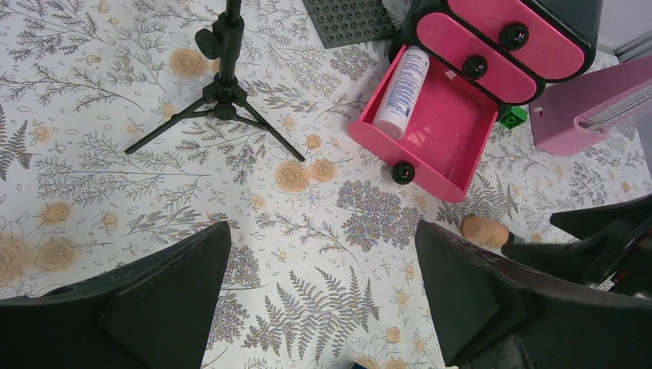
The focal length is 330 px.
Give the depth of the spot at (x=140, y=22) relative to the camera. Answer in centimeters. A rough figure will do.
38 centimeters

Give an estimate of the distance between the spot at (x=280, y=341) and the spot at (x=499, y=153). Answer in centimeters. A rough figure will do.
43 centimeters

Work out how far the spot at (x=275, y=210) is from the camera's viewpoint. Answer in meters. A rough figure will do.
0.38 meters

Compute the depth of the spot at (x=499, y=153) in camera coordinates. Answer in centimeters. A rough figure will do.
53 centimeters

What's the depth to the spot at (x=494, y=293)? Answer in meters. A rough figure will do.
0.08 meters

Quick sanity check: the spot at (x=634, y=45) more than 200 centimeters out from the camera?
no

